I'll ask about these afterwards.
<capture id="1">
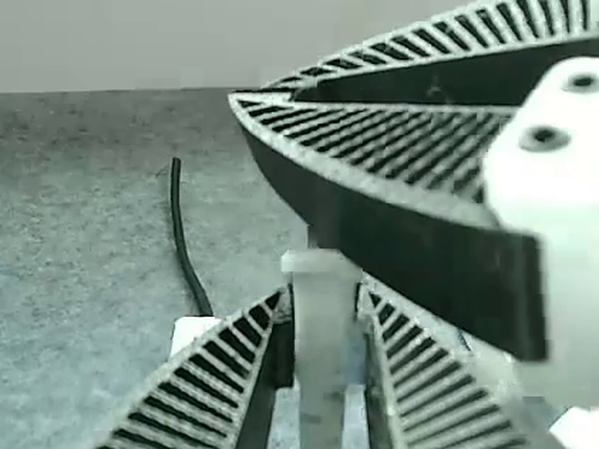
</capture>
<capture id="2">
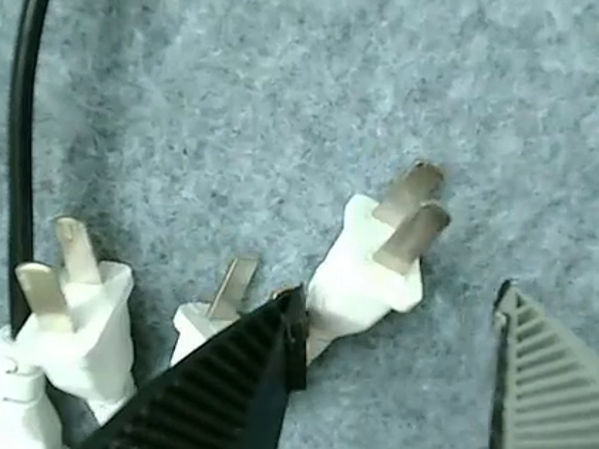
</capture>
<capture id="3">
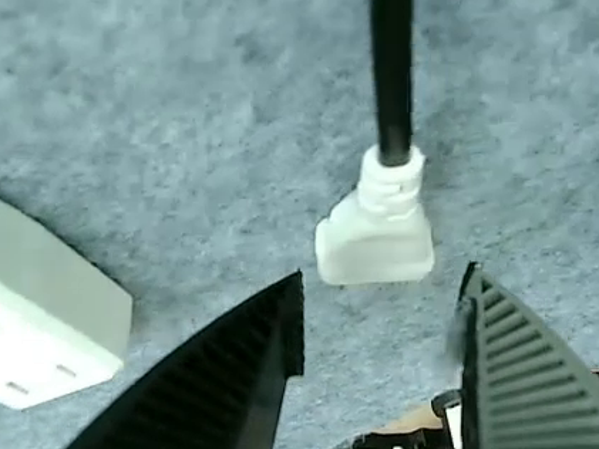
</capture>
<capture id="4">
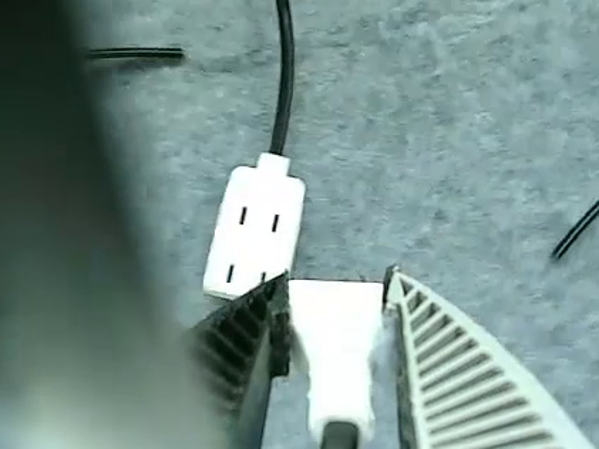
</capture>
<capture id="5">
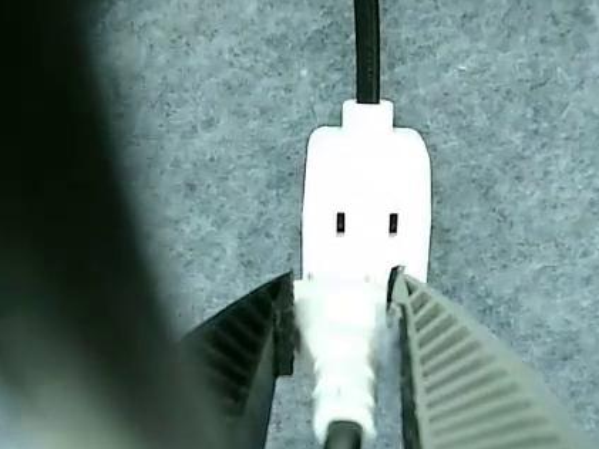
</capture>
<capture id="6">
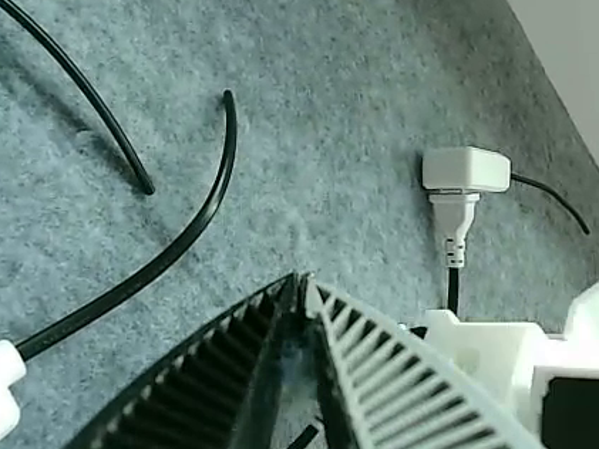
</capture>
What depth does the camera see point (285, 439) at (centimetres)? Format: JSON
{"result_cm": 24.9}
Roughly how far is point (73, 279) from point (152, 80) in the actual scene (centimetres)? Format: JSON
{"result_cm": 7.4}
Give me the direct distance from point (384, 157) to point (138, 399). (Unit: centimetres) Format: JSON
{"result_cm": 23.4}
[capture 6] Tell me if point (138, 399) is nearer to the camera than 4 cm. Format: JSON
{"result": false}
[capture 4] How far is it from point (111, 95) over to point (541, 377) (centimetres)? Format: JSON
{"result_cm": 20.3}
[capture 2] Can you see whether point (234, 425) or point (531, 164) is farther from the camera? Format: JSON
{"result": "point (531, 164)"}
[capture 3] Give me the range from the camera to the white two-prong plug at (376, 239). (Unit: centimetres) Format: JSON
{"result_cm": 12.7}
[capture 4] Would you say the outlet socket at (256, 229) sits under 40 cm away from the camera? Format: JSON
{"result": true}
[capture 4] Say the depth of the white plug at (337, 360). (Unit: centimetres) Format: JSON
{"result_cm": 11.9}
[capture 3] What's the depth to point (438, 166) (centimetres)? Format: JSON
{"result_cm": 12.5}
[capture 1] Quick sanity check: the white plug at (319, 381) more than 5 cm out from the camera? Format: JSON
{"result": true}
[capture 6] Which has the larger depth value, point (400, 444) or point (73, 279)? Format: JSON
{"result": "point (73, 279)"}
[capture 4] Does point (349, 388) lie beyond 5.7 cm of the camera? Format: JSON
{"result": true}
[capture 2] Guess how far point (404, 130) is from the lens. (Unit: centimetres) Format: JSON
{"result_cm": 11.6}
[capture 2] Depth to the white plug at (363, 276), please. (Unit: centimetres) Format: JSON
{"result_cm": 11.7}
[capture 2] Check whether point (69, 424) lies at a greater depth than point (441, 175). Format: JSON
{"result": true}
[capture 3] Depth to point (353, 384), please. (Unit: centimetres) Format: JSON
{"result_cm": 20.2}
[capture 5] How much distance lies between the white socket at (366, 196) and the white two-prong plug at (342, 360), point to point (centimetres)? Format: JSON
{"result_cm": 3.9}
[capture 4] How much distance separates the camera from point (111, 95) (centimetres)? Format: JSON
{"result_cm": 25.6}
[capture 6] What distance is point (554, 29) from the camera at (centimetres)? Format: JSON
{"result_cm": 42.3}
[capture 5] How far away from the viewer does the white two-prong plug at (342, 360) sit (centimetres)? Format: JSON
{"result_cm": 12.1}
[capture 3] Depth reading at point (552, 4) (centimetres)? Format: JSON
{"result_cm": 9.7}
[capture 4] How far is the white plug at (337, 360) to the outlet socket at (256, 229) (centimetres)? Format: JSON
{"result_cm": 12.1}
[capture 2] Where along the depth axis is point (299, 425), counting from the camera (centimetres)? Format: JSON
{"result_cm": 14.9}
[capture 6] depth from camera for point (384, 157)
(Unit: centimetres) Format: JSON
{"result_cm": 31.2}
